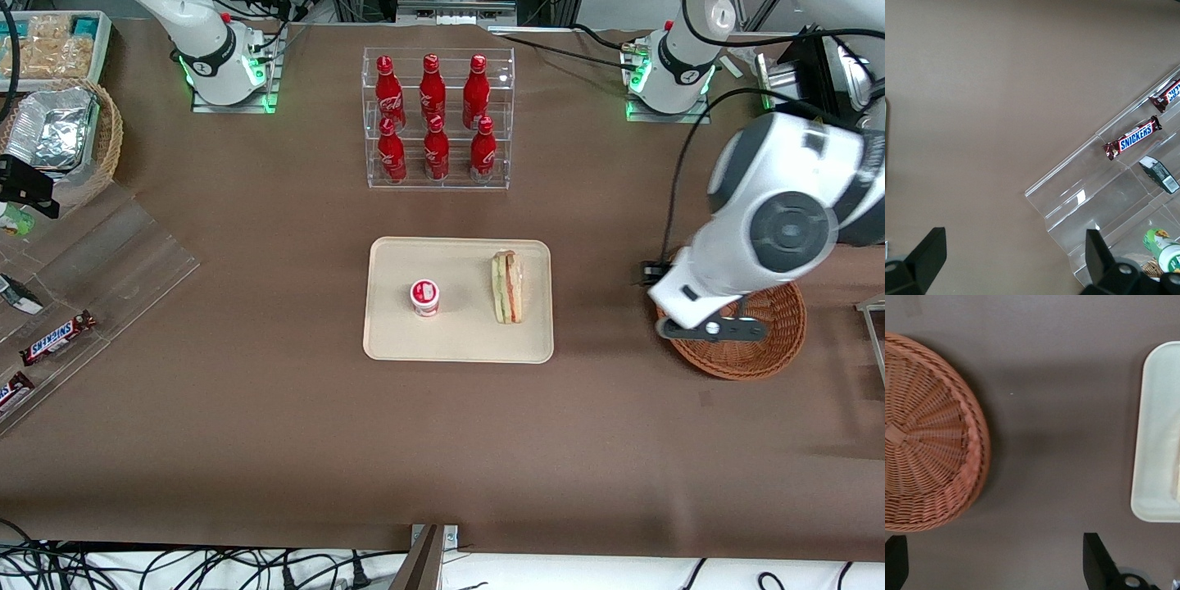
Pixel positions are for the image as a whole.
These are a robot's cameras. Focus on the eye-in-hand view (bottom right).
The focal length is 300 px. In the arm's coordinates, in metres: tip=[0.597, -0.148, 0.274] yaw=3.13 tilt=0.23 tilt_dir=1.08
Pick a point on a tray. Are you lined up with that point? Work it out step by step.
Tray: pixel (1167, 394)
Spot straight below the gripper: (1025, 397)
Offset right in the image ≈ 0.188 m
Offset up in the image ≈ 0.008 m
Image right, in the arm's axes = (cos(yaw), sin(yaw)) = (cos(3.13), sin(3.13)) = (-1.000, 0.012)
Image up, in the arm's axes = (-sin(yaw), cos(yaw)) = (-0.012, -1.000)
Move = offset right × image right + offset up × image up = 0.188 × (-1.000, 0.012) + 0.008 × (-0.012, -1.000) = (-0.188, -0.006) m
Target = tip + move = (0.597, -0.148) + (-0.188, -0.006) = (0.409, -0.154) m
Length of the move = √((-0.188)² + (-0.006)²) = 0.188 m
Lined up (within 0.02 m)? 0.188 ≥ 0.02, so no
